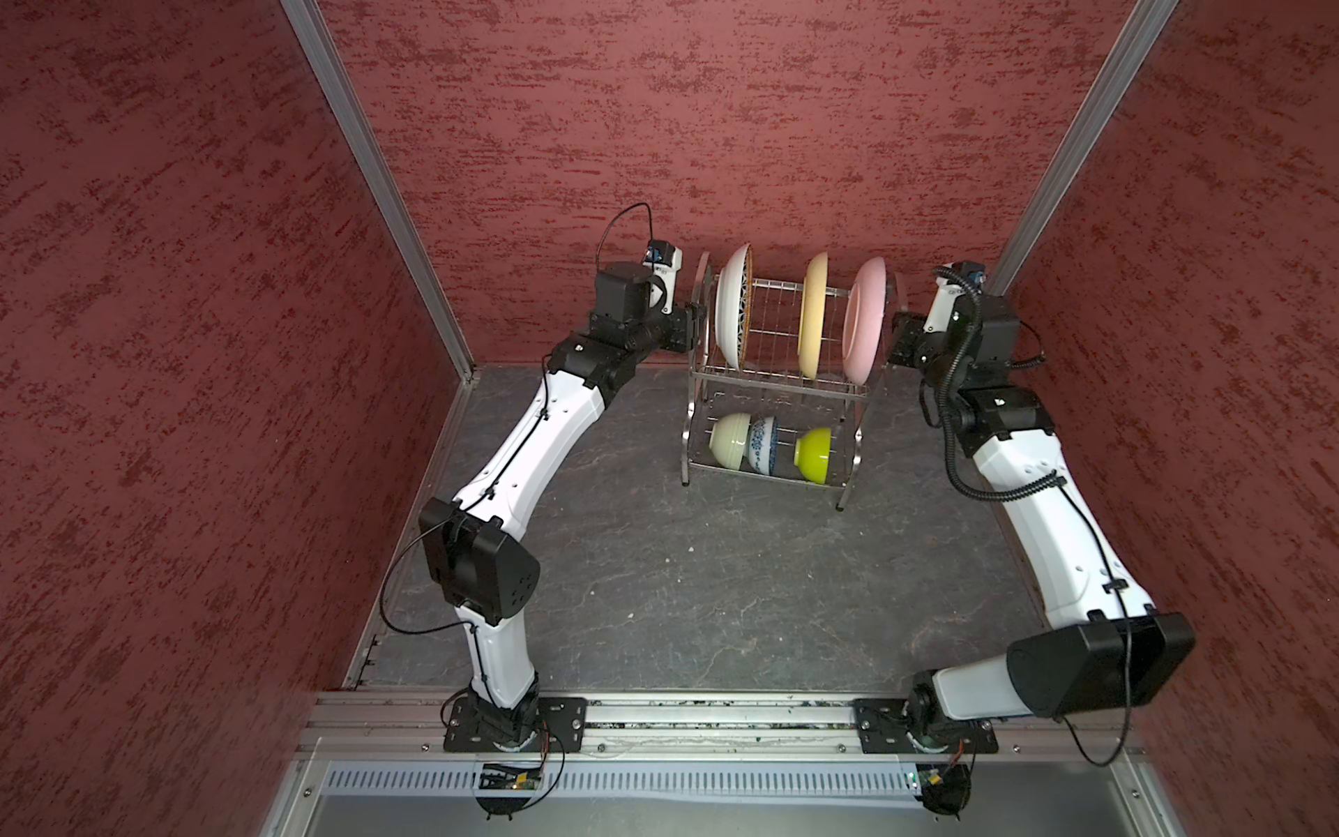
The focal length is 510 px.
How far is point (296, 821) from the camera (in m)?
0.692
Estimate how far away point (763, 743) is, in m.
0.744
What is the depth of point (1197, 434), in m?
0.666
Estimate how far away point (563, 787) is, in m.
0.713
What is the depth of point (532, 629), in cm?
85.0
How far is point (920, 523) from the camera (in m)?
0.978
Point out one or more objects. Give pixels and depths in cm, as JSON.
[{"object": "aluminium front rail", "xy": [639, 745], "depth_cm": 74.5}]
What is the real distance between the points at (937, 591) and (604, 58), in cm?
102.9
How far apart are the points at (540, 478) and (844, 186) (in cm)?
75.5
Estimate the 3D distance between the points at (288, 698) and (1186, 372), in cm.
133.0
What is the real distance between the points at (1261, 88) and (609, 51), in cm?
82.1
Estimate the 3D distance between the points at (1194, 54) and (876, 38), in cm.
41.0
